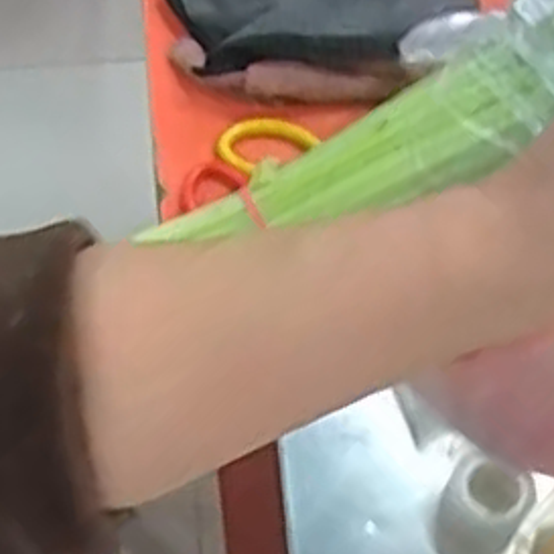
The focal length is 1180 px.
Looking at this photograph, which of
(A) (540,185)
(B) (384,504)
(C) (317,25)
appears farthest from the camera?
(C) (317,25)

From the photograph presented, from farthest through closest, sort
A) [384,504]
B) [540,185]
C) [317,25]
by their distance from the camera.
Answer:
[317,25]
[384,504]
[540,185]

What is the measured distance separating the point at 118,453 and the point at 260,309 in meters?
0.058

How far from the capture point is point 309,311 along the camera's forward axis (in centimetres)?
30.7

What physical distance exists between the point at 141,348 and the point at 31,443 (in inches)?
1.46

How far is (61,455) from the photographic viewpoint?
1.027 feet

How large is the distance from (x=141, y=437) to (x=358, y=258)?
77 millimetres

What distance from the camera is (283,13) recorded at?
2.593 feet

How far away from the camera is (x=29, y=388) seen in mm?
308

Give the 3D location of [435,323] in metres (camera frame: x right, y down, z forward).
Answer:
(0.042, 0.012, 0.316)

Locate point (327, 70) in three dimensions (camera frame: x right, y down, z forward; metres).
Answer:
(0.034, -0.139, 0.788)

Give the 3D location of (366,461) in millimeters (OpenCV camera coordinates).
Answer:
(48, 98, 631)

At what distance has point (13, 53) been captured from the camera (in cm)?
199.6

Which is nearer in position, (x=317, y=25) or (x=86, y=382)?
(x=86, y=382)

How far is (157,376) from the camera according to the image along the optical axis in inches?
12.28

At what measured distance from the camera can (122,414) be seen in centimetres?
31.7

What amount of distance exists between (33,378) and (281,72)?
0.503m

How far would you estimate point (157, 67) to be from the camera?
83.9 centimetres

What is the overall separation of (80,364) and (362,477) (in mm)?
338

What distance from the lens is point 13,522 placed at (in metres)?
0.315

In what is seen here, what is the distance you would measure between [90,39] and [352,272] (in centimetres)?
175.3

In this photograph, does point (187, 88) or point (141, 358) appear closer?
point (141, 358)

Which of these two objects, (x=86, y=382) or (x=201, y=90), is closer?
(x=86, y=382)
